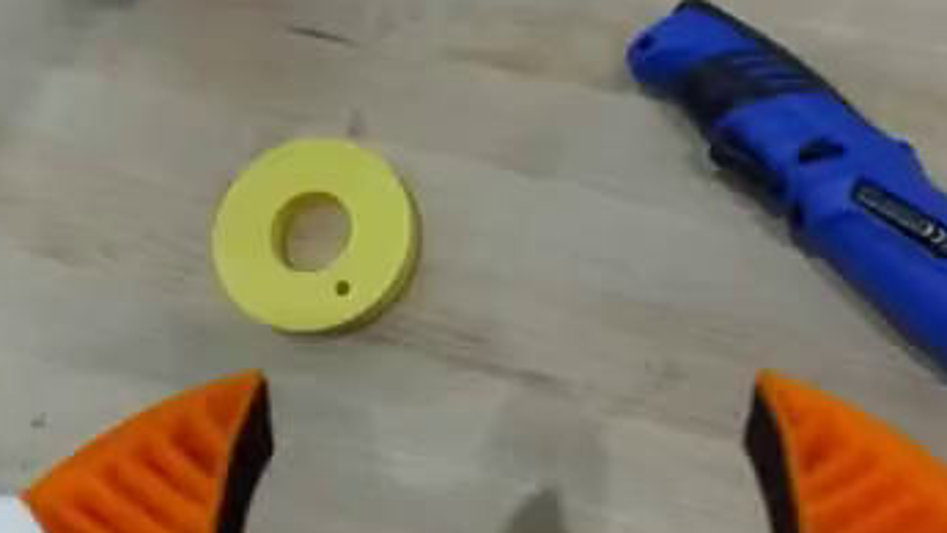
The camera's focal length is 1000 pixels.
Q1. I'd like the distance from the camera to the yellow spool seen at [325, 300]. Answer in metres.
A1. 0.429

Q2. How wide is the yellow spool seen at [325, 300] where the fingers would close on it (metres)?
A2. 0.093

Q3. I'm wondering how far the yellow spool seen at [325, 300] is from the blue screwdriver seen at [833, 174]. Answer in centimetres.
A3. 21.2

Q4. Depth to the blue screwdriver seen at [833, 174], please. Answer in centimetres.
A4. 38.5

